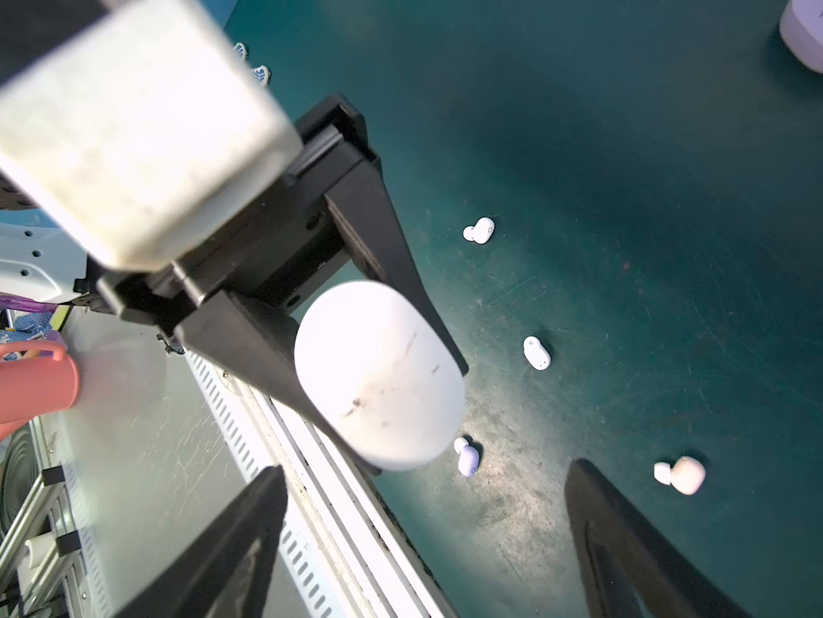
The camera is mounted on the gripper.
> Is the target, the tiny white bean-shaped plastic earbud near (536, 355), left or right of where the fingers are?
Right
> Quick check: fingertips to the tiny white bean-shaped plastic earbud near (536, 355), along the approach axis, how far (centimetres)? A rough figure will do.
15 centimetres
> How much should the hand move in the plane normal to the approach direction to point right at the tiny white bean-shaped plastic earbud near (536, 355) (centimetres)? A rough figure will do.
Right 10 centimetres, down 8 centimetres
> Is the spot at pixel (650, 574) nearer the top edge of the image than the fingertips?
No
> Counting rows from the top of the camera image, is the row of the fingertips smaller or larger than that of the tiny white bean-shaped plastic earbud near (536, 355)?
Larger
